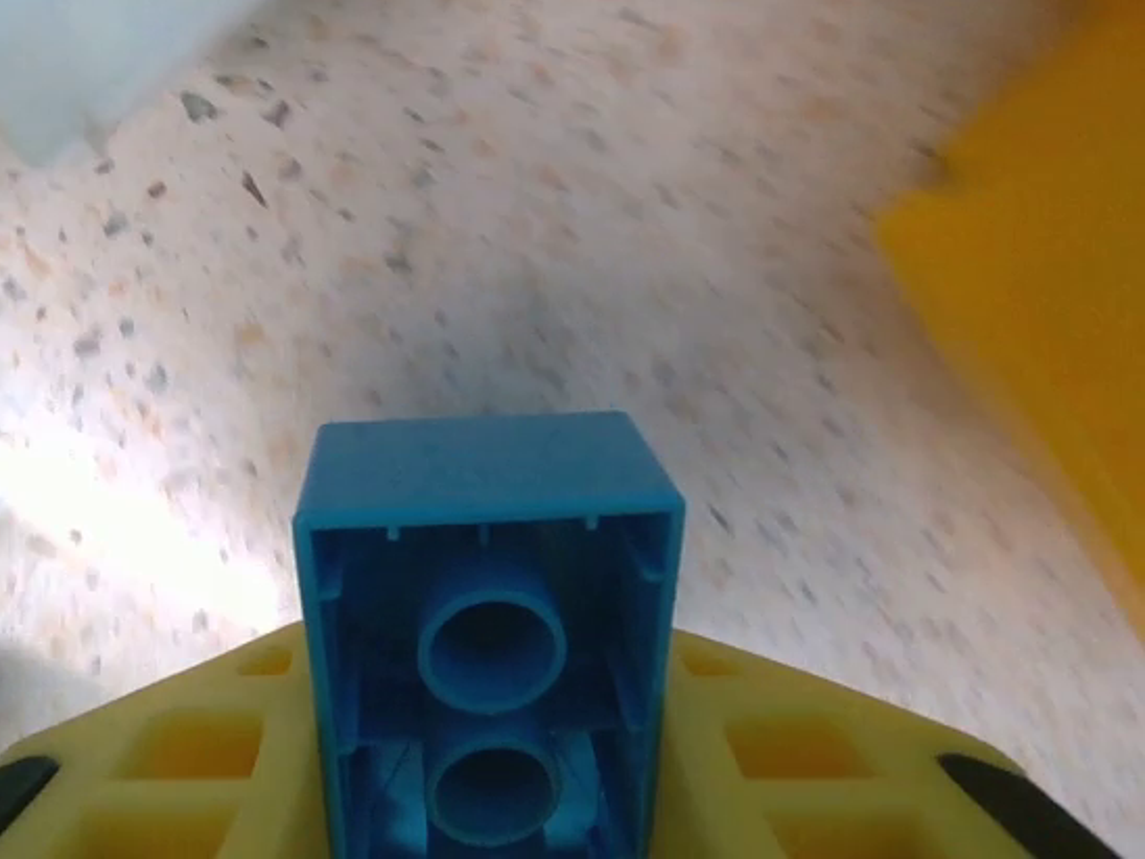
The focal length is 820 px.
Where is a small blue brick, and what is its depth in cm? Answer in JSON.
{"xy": [487, 561], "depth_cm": 7.2}
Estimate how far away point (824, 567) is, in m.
0.136
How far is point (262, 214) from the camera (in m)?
0.107
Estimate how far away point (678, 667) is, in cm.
7.9
